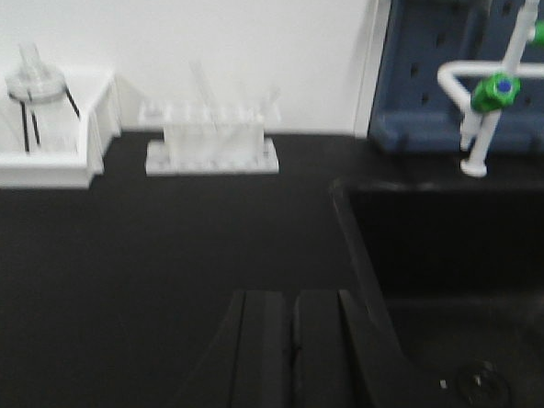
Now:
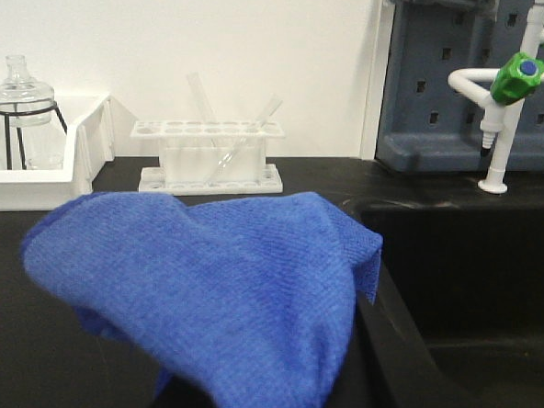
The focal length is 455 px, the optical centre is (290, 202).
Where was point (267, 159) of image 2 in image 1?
[266, 136]
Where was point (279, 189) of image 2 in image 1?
[276, 170]
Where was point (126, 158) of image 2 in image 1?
[132, 134]
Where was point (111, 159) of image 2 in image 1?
[119, 134]
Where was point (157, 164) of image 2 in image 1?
[162, 141]
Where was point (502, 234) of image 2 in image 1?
[477, 214]
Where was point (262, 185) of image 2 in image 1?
[260, 165]
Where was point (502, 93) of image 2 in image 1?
[479, 105]
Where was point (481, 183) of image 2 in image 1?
[463, 164]
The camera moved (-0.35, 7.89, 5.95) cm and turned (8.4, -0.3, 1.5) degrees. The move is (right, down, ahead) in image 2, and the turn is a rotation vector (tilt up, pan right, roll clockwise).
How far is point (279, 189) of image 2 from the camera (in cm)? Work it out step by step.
Match in image 1: (276, 170)
Lens distortion: small
Corrected for the turn = (276, 170) rotated by (-8.4, 0.3, -1.5) degrees = (278, 237)
Disparity in y = 237 - 189 = 48 px
Pixels from centre = 237 - 202 = 35 px
Depth = (focal length * move down - pixels from centre * move ahead) / disparity = (455 * 7.89 - 35 * 5.95) / 48 = (3589.95 - 208.25) / 48 = 3381.7 / 48 = 70.5 cm
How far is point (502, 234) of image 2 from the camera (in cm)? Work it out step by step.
Match in image 1: (477, 214)
Lens distortion: small
Corrected for the turn = (477, 214) rotated by (-8.4, 0.3, -1.5) degrees = (484, 277)
Disparity in y = 277 - 234 = 43 px
Pixels from centre = 277 - 202 = 75 px
Depth = (focal length * move down - pixels from centre * move ahead) / disparity = (455 * 7.89 - 75 * 5.95) / 43 = (3589.95 - 446.25) / 43 = 3143.7 / 43 = 73.1 cm
